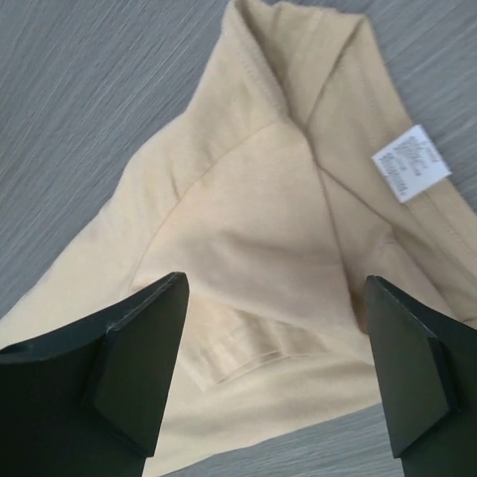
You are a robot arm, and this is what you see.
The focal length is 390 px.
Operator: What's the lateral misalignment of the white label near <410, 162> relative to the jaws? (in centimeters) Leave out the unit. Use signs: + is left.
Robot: -7.1
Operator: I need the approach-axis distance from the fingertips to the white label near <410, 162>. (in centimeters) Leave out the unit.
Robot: 8.0
